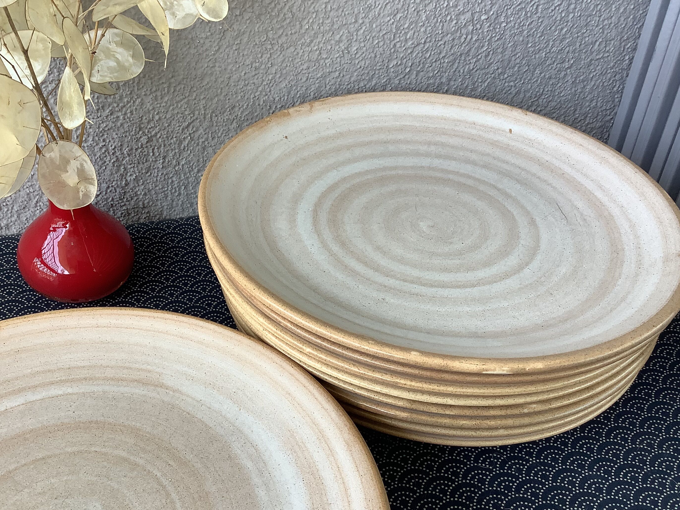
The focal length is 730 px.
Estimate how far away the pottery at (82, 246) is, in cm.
43.1
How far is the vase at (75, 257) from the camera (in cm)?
43.1
